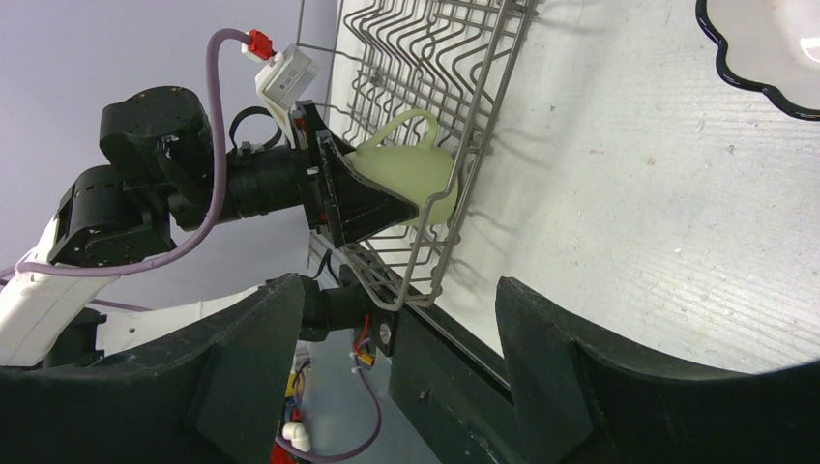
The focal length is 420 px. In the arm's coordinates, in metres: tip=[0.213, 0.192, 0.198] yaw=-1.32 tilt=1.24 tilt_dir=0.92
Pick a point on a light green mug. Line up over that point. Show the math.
Light green mug: at (408, 168)
Spot straight below the gripper: (690, 257)
Error right in the picture ≈ -0.211 m
Error up in the picture ≈ 0.067 m
Picture right, in the arm's axes = (cos(yaw), sin(yaw)) = (cos(-1.32), sin(-1.32)) = (0.248, -0.969)
Picture up, in the arm's axes = (-sin(yaw), cos(yaw)) = (0.969, 0.248)
Move = error right * picture right + error up * picture up = -0.211 * (0.248, -0.969) + 0.067 * (0.969, 0.248) = (0.013, 0.221) m
Goal = tip + move = (0.213, 0.192) + (0.013, 0.221) = (0.226, 0.413) m
Length of the move = sqrt(0.013^2 + 0.221^2) = 0.221 m
Lined up before the move (within 0.02 m)? 0.221 >= 0.02, so no
